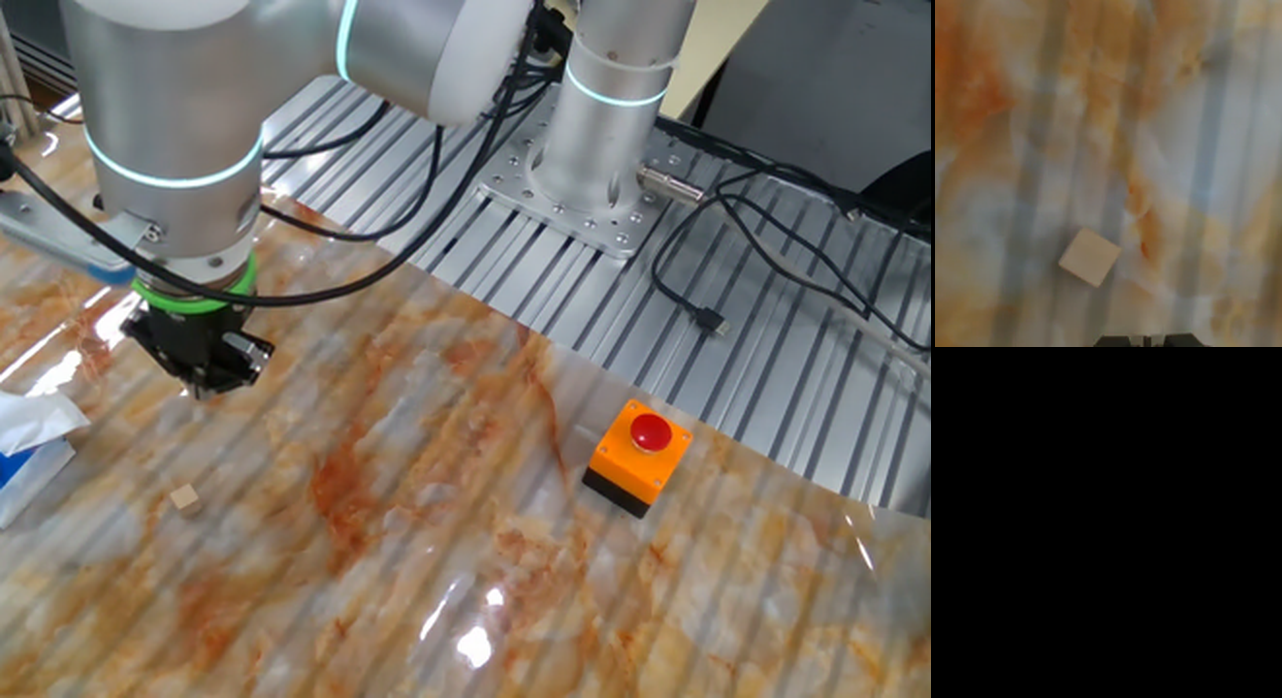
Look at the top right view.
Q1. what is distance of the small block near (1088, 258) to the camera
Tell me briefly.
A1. About 26.9cm from the camera.

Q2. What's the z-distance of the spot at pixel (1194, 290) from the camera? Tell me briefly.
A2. 29.0cm from the camera.

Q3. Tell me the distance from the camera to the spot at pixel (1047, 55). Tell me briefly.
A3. Roughly 29.3cm from the viewpoint.

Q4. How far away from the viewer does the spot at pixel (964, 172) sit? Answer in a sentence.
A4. I'd say 28.7cm.

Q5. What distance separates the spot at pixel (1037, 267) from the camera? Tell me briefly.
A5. 28.6cm or so.

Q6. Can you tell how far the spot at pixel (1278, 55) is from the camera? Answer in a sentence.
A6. It's 30.1cm away.

